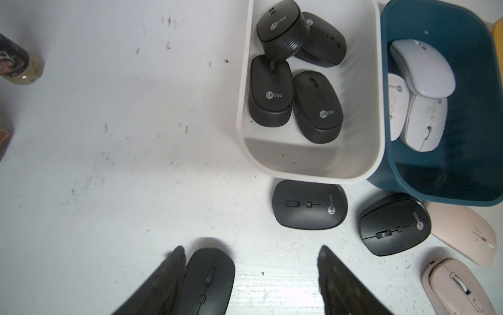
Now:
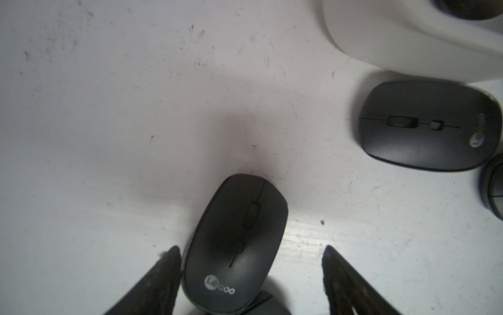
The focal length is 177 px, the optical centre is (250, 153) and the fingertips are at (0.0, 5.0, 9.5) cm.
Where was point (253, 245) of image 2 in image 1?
[212, 296]
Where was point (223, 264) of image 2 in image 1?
[193, 312]
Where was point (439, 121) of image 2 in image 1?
[310, 202]
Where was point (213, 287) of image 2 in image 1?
out of view
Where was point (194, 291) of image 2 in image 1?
out of view
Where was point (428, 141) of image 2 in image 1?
[309, 213]
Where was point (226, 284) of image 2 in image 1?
out of view
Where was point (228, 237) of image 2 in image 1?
[195, 293]
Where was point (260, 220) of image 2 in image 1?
[216, 278]
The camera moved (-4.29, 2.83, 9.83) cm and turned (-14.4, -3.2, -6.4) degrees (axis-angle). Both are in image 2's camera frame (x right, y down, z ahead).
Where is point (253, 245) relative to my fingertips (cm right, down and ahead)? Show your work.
Same point in image 1: (212, 296)
Lens distortion: small
Without the rotation = (212, 296) rotated by (14.4, 3.2, 6.4) degrees = (216, 229)
Shift in x = 216 - 253 = -37 px
Pixels from centre = 216 - 250 = -34 px
Depth = (focal length * move right - pixels from centre * move ahead) / shift = (177 * (-4.29) - (-34) * 9.83) / (-37) = (-759.33 - (-334.22)) / (-37) = -425.11 / (-37) = 11.5 cm
Right of the camera ~ 0.2 cm
Down from the camera ~ 5.5 cm
Offset = (right, down, depth) - fingertips = (0.2, 5.5, 11.5) - (0.0, 5.0, 9.5) = (0.2, 0.5, 2.0) cm
If I closed now, would that point be between the fingertips? no
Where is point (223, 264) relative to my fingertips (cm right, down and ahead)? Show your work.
Same point in image 1: (193, 312)
Lens distortion: small, but non-square pixels can throw off triangulation
Estimated depth ~ 11.2 cm
Right of the camera ~ -1.7 cm
Down from the camera ~ 6.6 cm
Offset = (right, down, depth) - fingertips = (-1.7, 6.6, 11.2) - (0.0, 5.0, 9.5) = (-1.7, 1.6, 1.7) cm
If I closed now, would that point be between the fingertips? no
